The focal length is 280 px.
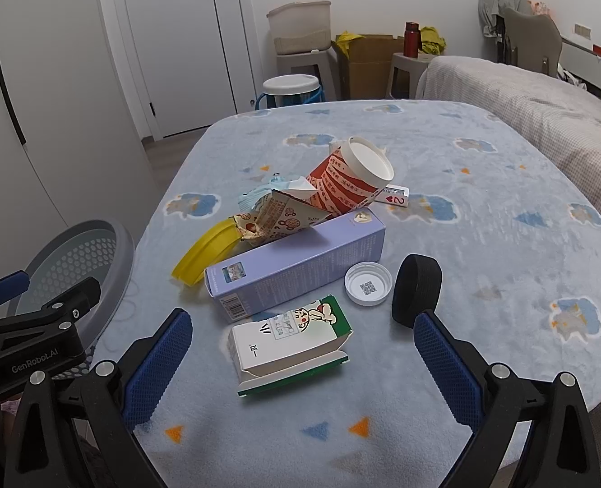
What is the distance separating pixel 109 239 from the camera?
35.7 cm

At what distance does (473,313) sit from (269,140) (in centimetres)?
42.1

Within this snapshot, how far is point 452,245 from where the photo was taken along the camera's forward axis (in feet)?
0.84

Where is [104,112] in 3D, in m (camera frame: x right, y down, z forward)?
(-0.660, -0.429, 0.674)

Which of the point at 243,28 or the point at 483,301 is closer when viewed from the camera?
the point at 483,301

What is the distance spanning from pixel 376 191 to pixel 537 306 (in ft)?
0.64

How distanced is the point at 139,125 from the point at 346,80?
58.70 inches

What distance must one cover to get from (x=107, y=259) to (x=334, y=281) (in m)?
0.39

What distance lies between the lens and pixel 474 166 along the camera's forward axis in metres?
0.35

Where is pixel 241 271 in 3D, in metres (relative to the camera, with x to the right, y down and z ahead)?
(-0.045, 0.021, 0.207)

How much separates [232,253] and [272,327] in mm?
85

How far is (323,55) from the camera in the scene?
1.23 metres

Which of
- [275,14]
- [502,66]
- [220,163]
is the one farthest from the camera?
[275,14]

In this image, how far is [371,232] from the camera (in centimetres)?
22.3

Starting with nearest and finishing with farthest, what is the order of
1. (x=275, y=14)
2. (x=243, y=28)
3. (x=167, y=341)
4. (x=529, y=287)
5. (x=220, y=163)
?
(x=167, y=341) < (x=529, y=287) < (x=220, y=163) < (x=275, y=14) < (x=243, y=28)

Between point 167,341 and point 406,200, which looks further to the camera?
point 406,200

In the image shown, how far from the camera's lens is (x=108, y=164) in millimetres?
733

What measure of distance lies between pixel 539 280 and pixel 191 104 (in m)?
2.08

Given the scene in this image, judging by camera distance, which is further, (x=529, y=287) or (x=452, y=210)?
(x=452, y=210)

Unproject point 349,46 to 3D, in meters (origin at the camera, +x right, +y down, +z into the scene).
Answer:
(0.254, -1.039, 1.176)

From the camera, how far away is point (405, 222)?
286 mm

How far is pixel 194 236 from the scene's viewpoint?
0.31 metres

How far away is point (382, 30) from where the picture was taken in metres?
1.33
